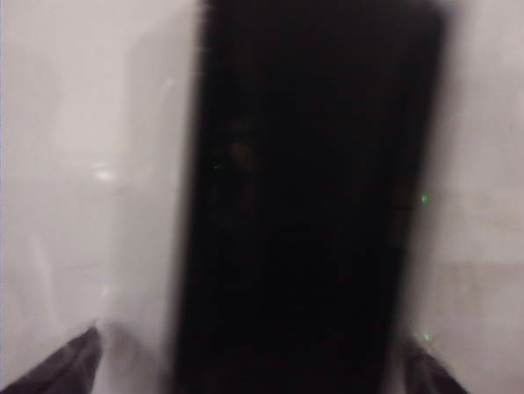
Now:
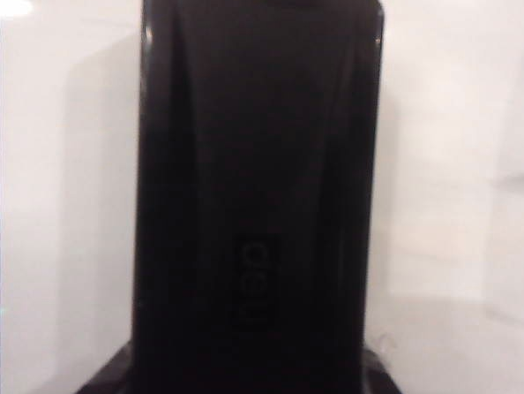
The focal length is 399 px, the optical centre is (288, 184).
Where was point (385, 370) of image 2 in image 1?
on the gripper
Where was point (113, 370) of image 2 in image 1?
on the gripper
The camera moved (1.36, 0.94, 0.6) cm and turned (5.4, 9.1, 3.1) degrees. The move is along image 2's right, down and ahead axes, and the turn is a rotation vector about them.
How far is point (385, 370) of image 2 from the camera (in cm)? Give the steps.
Match in image 1: it moves with the camera, so can't triangulate
Estimated depth ≈ 8.3 cm
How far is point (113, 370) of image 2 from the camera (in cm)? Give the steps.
Match in image 1: it moves with the camera, so can't triangulate
Estimated depth ≈ 8.0 cm
